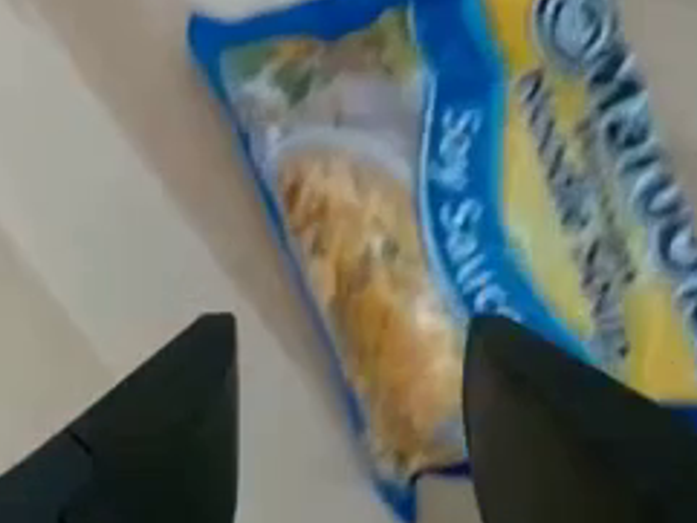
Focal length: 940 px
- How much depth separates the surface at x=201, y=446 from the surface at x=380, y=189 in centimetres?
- 14.5 centimetres.
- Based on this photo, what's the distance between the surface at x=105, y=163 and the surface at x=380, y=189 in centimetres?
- 8.4 centimetres.
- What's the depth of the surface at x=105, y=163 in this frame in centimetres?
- 25.7 centimetres.
